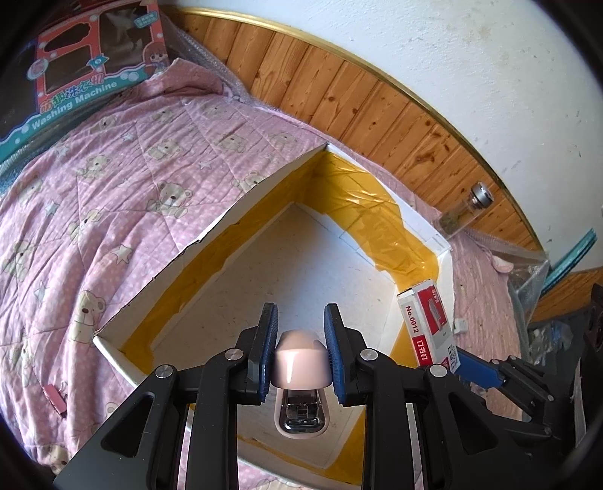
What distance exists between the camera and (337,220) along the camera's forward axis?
331mm

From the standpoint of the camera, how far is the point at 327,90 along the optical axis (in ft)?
1.532

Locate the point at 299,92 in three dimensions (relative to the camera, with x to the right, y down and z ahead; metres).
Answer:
(0.001, -0.392, 0.486)

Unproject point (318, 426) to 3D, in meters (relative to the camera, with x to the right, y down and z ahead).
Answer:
(0.010, 0.086, 0.089)

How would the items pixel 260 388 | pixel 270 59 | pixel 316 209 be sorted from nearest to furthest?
pixel 260 388, pixel 316 209, pixel 270 59

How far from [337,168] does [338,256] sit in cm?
12.7

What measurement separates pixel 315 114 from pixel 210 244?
19.95 inches

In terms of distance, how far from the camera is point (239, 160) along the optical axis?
1.209 feet

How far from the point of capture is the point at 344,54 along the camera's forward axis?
0.387 meters

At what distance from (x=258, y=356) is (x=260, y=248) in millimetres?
220

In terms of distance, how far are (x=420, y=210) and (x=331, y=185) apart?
387mm

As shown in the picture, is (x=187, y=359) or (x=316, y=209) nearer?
(x=187, y=359)

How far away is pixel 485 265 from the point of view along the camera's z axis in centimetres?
62.8

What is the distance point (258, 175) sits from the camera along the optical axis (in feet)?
1.203

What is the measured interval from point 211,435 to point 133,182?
0.325 meters

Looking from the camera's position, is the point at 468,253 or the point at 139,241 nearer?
the point at 139,241

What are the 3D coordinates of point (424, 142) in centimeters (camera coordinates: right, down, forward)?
(33.4, -28.5, 50.5)

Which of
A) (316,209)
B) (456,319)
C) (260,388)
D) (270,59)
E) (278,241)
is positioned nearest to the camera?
(260,388)

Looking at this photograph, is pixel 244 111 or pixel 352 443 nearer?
pixel 352 443

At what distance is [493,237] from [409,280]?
2.138 ft

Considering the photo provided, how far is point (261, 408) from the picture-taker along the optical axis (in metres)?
0.190

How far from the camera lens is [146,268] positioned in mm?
216

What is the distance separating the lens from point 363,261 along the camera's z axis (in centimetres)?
35.3
